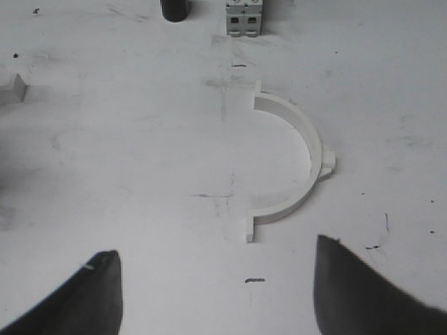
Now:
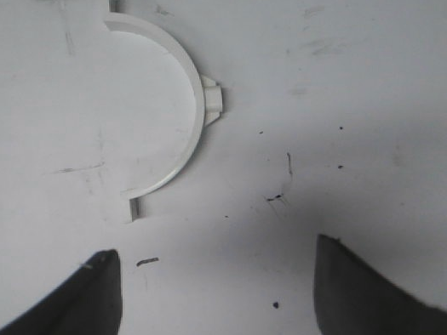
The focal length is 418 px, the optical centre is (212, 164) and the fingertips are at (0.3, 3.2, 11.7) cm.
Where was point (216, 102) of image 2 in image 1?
[331, 161]
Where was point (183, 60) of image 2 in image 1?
[306, 133]
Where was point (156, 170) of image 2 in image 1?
[272, 205]
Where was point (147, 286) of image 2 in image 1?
[252, 300]
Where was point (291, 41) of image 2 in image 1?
[390, 134]
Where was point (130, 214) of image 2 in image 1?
[246, 237]
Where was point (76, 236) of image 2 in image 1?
[198, 247]
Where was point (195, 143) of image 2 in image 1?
[308, 190]
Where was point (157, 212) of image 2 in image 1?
[269, 240]
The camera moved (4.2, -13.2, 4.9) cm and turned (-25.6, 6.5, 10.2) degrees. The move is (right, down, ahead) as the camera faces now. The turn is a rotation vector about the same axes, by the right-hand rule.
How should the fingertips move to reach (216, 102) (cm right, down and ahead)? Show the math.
Same point in image 1: (331, 161)
Lens distortion: small
With the camera's turn undone = (331, 161) rotated by (25.6, -6.5, -10.2) degrees = (271, -56)
Parallax in y = -56 - 102 = -158 px
Pixels from centre = -56 - 164 = -220 px
Depth = (focal length * move down - pixels from centre * move ahead) / parallax = (418 * (-13.2) - (-220) * 4.9) / (-158) = (-5517.6 - (-1078)) / (-158) = -4439.6 / (-158) = 28.1 cm
Right of the camera = (x - centre x) * depth / focal length = (216 - 212) * 28.1 / 418 = 0.3 cm
Down from the camera = (y - centre y) * depth / focal length = (102 - 164) * 28.1 / 418 = -4.2 cm
Offset = (right, down, depth) - fingertips = (0.3, -4.2, 28.1) - (0.3, 3.2, 11.7) = (0.0, -7.4, 16.4) cm
Between the fingers? no
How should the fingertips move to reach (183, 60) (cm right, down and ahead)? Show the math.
Same point in image 1: (306, 133)
Lens distortion: small
With the camera's turn undone = (306, 133) rotated by (25.6, -6.5, -10.2) degrees = (241, -87)
Parallax in y = -87 - 60 = -147 px
Pixels from centre = -87 - 164 = -251 px
Depth = (focal length * move down - pixels from centre * move ahead) / parallax = (418 * (-13.2) - (-251) * 4.9) / (-147) = (-5517.6 - (-1229.9)) / (-147) = -4287.7 / (-147) = 29.2 cm
Right of the camera = (x - centre x) * depth / focal length = (183 - 212) * 29.2 / 418 = -2.0 cm
Down from the camera = (y - centre y) * depth / focal length = (60 - 164) * 29.2 / 418 = -7.3 cm
Offset = (right, down, depth) - fingertips = (-2.0, -7.3, 29.2) - (0.3, 3.2, 11.7) = (-2.3, -10.5, 17.5) cm
Between the fingers? no
